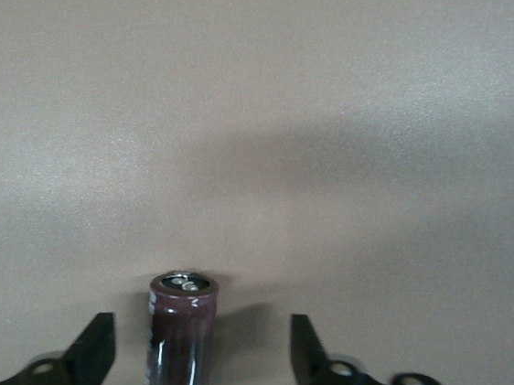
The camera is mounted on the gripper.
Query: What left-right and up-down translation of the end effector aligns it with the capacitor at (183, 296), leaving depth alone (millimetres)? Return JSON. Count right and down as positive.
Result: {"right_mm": -6, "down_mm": -28}
